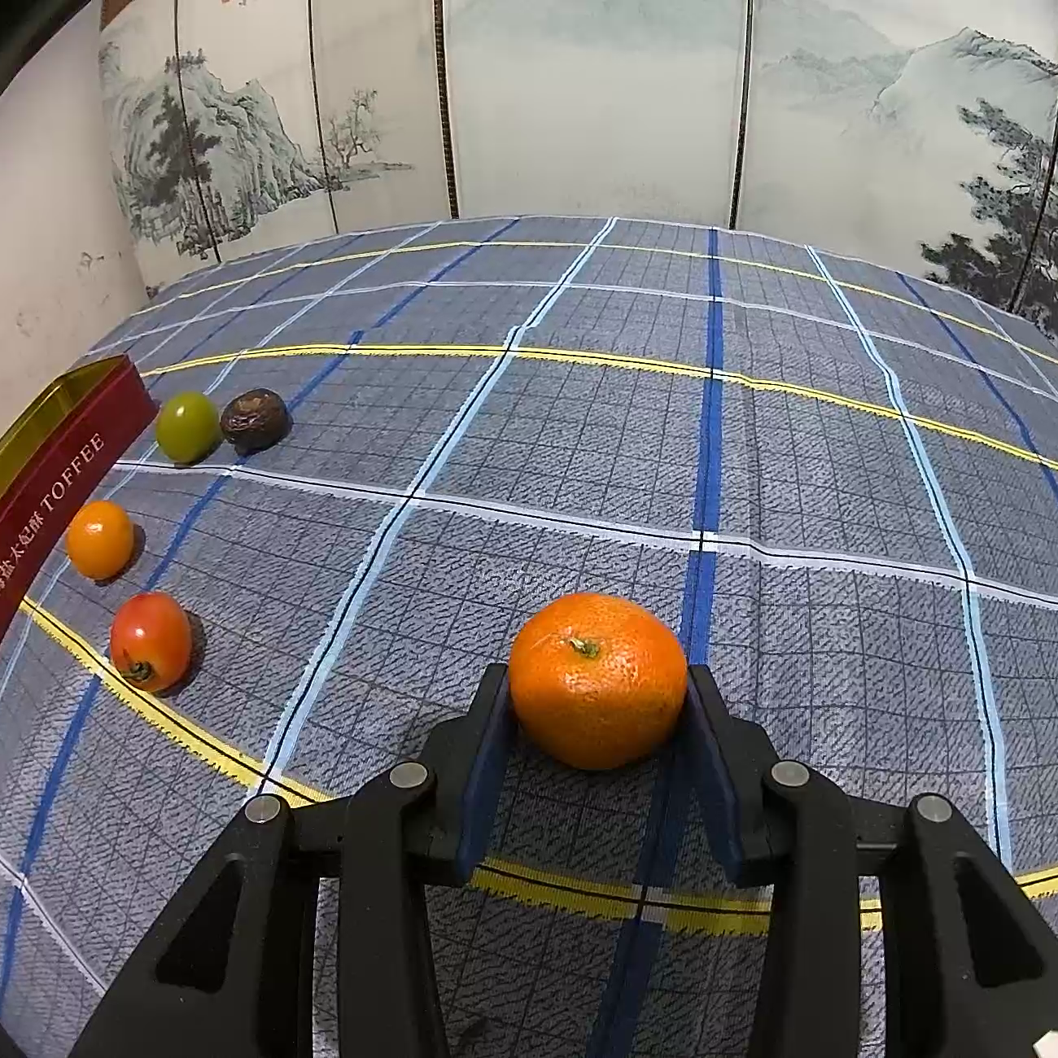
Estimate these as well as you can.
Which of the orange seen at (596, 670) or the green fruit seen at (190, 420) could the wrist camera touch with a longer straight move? The green fruit.
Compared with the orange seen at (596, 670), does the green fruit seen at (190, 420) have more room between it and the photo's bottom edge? Yes.
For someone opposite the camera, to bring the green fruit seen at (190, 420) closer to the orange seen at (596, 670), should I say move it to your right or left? Left.
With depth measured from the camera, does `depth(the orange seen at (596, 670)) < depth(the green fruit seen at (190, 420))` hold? Yes.
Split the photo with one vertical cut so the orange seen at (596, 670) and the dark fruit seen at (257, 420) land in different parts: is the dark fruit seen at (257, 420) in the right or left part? Left.
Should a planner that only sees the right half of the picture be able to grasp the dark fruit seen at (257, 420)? No.
